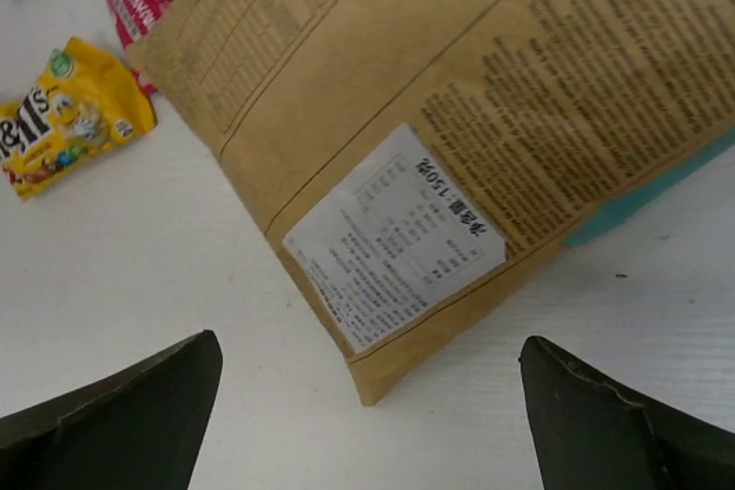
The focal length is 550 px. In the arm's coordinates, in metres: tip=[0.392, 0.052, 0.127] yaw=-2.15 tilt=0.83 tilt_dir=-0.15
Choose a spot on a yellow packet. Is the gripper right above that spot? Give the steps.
Yellow packet: at (84, 109)
Spot straight below the gripper: (449, 307)
Offset right in the picture ~ -0.216 m
Offset up in the picture ~ 0.089 m
Picture right, in the arm's axes = (cos(yaw), sin(yaw)) = (cos(-2.15), sin(-2.15)) = (-0.547, -0.837)
Picture up, in the arm's axes = (-sin(yaw), cos(yaw)) = (0.837, -0.547)
Move = offset right * picture right + offset up * picture up = -0.216 * (-0.547, -0.837) + 0.089 * (0.837, -0.547) = (0.193, 0.132) m
Target = tip + move = (0.392, 0.052) + (0.193, 0.132) = (0.585, 0.184) m
Length of the move = sqrt(0.193**2 + 0.132**2) = 0.234 m
Lined up (within 0.02 m)? 0.234 >= 0.02, so no
